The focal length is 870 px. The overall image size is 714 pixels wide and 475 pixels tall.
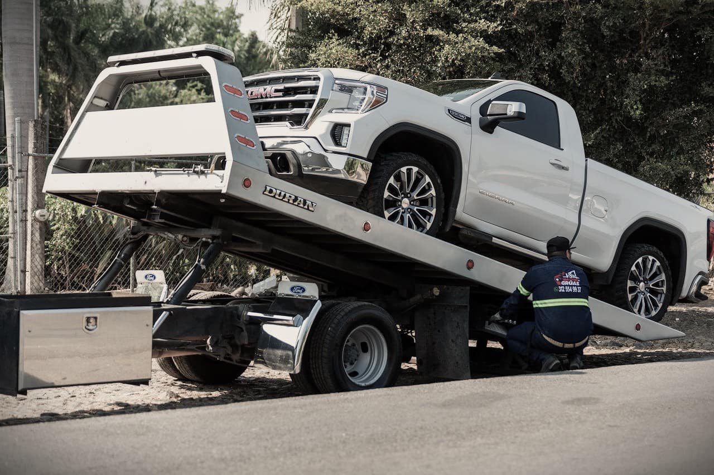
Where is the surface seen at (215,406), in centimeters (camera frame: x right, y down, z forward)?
(-87, 104, 534)

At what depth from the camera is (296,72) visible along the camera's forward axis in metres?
6.72

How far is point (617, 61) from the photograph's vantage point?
13.8 meters

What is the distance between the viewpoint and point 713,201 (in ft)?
65.3

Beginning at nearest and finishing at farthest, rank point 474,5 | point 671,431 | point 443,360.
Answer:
point 671,431 < point 443,360 < point 474,5

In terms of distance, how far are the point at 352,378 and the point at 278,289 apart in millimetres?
908

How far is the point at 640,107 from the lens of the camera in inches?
520

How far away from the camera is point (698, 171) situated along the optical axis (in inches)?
544

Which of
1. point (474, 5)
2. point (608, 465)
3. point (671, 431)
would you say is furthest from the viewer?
point (474, 5)

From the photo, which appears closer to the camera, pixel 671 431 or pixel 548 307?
pixel 671 431

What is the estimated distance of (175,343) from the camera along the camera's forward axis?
5.94 metres

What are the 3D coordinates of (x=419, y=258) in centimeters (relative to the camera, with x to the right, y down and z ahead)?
(47, 16, 663)

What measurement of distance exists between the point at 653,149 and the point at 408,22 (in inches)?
173

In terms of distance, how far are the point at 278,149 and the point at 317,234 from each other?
70cm

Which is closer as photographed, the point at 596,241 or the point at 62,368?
the point at 62,368

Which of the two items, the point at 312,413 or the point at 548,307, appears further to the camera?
the point at 548,307

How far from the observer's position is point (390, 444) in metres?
4.44

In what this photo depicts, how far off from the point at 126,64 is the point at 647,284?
224 inches

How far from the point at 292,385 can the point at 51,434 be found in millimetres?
3320

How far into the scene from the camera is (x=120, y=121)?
6.23 meters

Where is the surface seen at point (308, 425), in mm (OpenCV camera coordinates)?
(-265, 1037, 4785)

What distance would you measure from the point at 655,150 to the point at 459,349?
8009mm

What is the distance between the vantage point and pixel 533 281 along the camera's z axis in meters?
7.32
